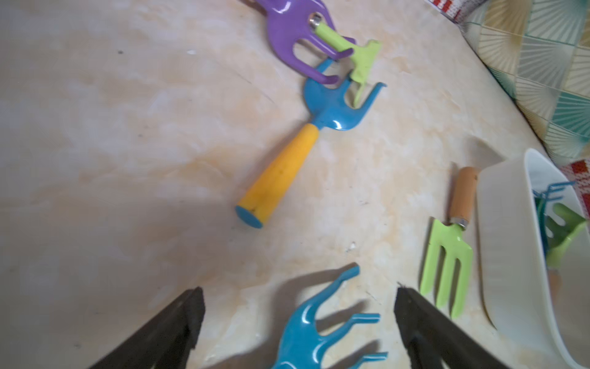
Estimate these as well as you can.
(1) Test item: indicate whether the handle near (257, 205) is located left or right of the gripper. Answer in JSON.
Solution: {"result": "left"}
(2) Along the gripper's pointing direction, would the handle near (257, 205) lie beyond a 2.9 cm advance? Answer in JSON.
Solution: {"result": true}
